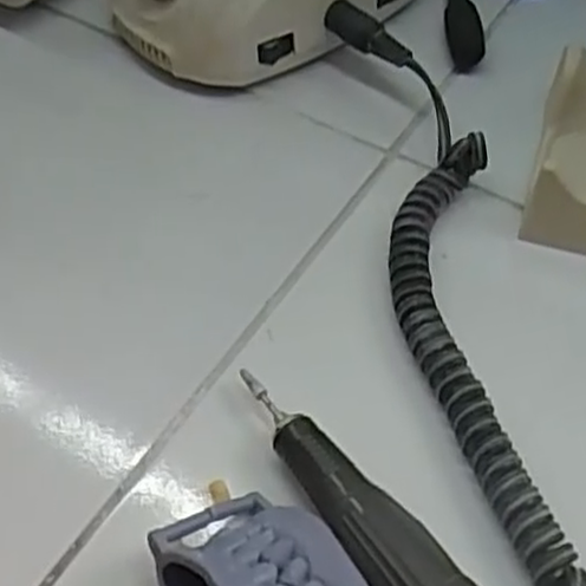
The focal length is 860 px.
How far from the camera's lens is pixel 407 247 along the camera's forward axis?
327 mm

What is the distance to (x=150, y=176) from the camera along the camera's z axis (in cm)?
44.9

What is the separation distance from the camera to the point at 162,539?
25.3cm

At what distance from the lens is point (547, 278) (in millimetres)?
344

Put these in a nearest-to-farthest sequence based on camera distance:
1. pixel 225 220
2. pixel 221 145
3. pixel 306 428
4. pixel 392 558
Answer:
pixel 392 558, pixel 306 428, pixel 221 145, pixel 225 220

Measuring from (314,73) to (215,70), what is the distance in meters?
0.053

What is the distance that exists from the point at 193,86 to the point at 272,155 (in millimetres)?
50

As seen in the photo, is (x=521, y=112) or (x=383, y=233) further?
(x=521, y=112)

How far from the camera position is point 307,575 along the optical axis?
0.810 ft

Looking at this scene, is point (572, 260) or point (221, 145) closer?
point (572, 260)

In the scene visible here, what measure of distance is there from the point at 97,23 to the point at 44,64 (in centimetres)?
3.6

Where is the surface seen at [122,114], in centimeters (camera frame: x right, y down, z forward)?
(-8.5, -8.9, 42.1)

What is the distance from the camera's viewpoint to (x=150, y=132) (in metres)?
0.424

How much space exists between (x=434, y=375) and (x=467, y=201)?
92 mm

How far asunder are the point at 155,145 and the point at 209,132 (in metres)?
0.037

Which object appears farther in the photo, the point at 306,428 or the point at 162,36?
the point at 162,36

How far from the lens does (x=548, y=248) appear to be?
13.40 inches

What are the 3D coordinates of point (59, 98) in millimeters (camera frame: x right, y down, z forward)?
(-121, -101, 437)

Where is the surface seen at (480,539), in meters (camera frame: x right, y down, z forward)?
(0.061, 0.080, 0.284)

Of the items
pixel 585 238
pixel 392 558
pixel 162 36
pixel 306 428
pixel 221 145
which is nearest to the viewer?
pixel 392 558

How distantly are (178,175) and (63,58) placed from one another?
0.264 ft

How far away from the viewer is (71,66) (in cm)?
41.2

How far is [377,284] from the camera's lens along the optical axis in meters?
0.330
